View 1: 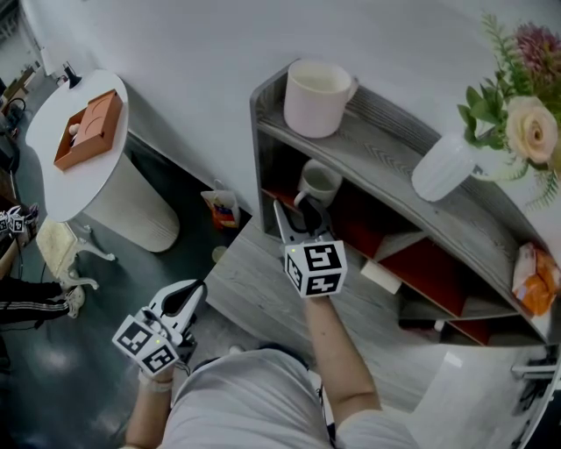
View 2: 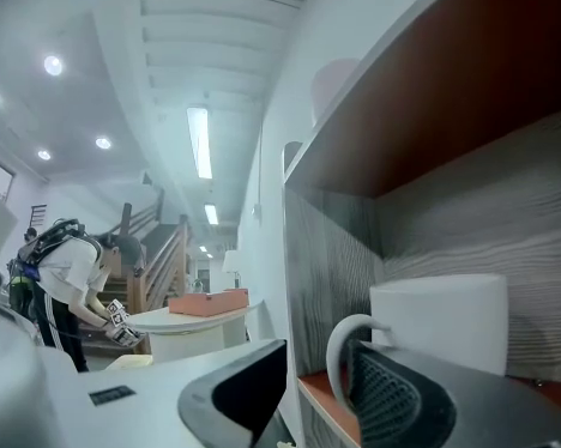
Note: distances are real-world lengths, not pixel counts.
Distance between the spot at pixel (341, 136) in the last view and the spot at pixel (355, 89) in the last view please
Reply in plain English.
The spot at pixel (341, 136) in the last view and the spot at pixel (355, 89) in the last view are 0.04 m apart.
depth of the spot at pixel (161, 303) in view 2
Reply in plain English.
The range from the camera to the spot at pixel (161, 303) in view 2 is 2.80 m.
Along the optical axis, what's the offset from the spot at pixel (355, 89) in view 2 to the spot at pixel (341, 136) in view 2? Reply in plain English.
The extra depth of the spot at pixel (341, 136) in view 2 over the spot at pixel (355, 89) in view 2 is 0.04 m.
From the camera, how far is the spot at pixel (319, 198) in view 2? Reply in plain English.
Along the camera's viewing axis, the spot at pixel (319, 198) in view 2 is 0.21 m out.
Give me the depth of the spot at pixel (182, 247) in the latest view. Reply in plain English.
The z-distance from the camera to the spot at pixel (182, 247) in the latest view is 4.12 m.
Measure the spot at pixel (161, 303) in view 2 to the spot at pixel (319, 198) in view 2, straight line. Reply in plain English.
From the spot at pixel (161, 303) in view 2 to the spot at pixel (319, 198) in view 2 it is 3.64 m.
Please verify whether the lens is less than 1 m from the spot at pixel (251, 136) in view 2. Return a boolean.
false
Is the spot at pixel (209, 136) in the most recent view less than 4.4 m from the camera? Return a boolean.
true
